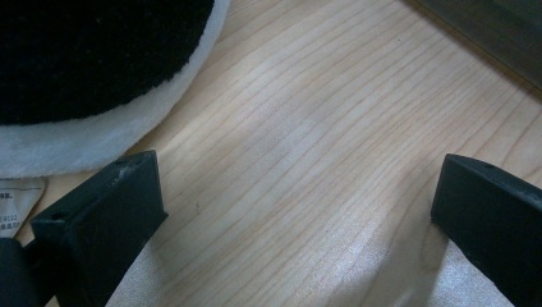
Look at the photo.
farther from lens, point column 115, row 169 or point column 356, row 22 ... point column 356, row 22
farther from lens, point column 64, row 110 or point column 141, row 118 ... point column 141, row 118
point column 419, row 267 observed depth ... 8.9 centimetres
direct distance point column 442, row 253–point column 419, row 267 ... 1.0 centimetres
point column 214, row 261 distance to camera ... 8.9 centimetres
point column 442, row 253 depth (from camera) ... 9.0 centimetres
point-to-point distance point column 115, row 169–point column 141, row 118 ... 1.5 centimetres
